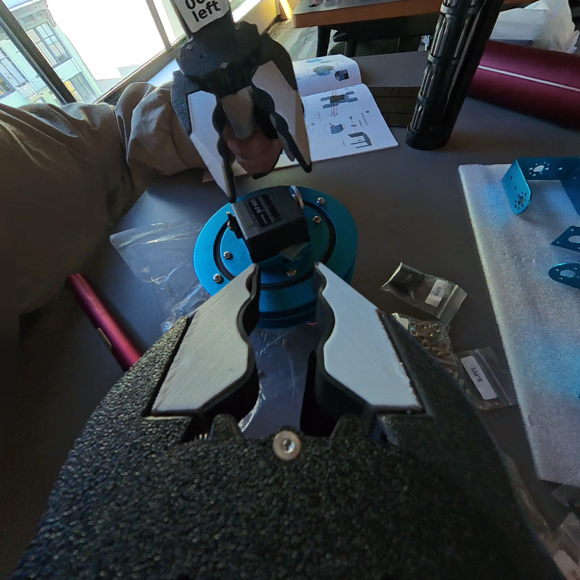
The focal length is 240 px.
### Estimate the depth separation of the surface at (x=19, y=158) relative to the surface at (x=279, y=397). In inches, please. A rough figure will do.
2 inches, approximately.

### Please compute the straight-line distance between the surface at (x=19, y=158) and the surface at (x=155, y=3). In inches, please. A rough figure will do.
Around 119 inches.

### The surface at (x=20, y=158) vs the surface at (x=207, y=145): is the first one nearer the camera?
No.

### Distance to the surface at (x=445, y=37) exceeds distance to the surface at (x=264, y=191) by how much? In inches, please. A rough figure will do.
3 inches more distance.

### Given 30 inches, is the surface at (x=155, y=3) nearer the camera than that?
No.

### How far would I have to move to get from the surface at (x=264, y=191) to the surface at (x=20, y=158) in a straight line? In inches, please. A rough figure will do.
The distance is about 11 inches.

